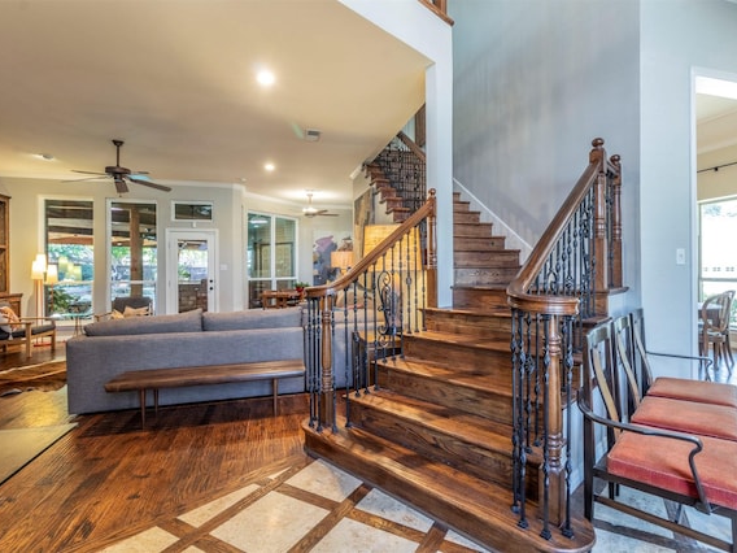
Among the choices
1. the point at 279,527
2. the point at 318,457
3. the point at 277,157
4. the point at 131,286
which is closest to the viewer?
the point at 279,527

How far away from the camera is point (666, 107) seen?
2788 millimetres

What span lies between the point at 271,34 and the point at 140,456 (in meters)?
3.09

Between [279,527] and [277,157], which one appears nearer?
[279,527]

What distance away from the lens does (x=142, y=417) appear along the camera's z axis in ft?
10.6

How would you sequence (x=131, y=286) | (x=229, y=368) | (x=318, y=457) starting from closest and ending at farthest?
(x=318, y=457)
(x=229, y=368)
(x=131, y=286)

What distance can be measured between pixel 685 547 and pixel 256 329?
3.35 metres

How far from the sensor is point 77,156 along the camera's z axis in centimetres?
609

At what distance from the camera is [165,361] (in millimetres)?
3537

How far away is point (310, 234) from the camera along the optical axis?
10257 mm

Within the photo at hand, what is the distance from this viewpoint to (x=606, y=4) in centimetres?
300

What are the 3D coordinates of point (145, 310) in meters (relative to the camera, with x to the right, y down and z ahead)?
(-3.59, 0.56, 6.48)

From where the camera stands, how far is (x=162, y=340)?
355 cm

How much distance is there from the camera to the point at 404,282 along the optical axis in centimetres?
424

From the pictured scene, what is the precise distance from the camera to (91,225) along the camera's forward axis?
7662mm

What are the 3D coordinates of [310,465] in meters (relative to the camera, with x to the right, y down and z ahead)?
(-0.36, 1.18, 2.46)

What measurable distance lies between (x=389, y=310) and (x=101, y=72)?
3193 mm

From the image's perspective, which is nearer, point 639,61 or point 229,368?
point 639,61

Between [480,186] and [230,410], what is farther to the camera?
[480,186]

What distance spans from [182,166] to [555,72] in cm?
588

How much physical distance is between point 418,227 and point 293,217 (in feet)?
23.8

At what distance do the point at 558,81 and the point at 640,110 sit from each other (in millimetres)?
922

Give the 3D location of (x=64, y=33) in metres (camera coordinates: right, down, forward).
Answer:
(-2.16, -1.73, 2.87)
